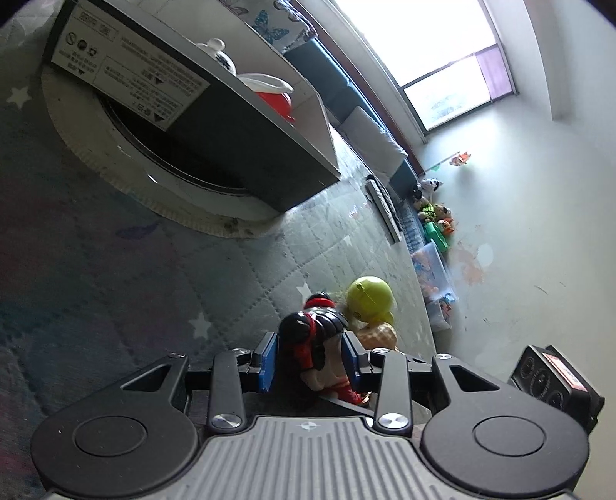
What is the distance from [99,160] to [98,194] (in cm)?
2.5

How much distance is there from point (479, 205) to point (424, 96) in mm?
1344

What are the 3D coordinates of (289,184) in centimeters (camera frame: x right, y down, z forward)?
(-1.9, -7.5, 24.2)

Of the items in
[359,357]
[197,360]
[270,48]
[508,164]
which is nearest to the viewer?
[359,357]

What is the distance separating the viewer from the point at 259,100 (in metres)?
0.169

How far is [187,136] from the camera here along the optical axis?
18.1 centimetres

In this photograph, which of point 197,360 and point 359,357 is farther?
point 197,360

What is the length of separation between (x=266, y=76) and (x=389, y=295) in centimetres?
26.6

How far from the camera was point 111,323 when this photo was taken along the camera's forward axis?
10.8 cm

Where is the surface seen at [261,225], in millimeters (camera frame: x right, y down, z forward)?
(-42, -38, 238)

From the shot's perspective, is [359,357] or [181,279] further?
[181,279]

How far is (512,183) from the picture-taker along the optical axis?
1944 mm

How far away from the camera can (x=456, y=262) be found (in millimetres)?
2077

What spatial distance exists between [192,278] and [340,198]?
32.1 cm

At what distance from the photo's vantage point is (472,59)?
6.480ft

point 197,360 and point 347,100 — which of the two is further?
point 347,100

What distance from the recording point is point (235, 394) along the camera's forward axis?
7.4cm

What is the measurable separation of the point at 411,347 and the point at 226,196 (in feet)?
1.225

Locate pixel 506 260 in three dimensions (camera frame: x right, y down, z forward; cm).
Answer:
(148.4, -7.3, 179.8)

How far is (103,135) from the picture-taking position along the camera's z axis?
0.133 meters

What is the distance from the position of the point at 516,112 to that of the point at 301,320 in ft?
11.081

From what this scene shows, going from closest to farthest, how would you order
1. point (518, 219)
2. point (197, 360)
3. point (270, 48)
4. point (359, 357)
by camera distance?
point (359, 357), point (197, 360), point (270, 48), point (518, 219)

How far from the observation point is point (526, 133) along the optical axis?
6.410 feet
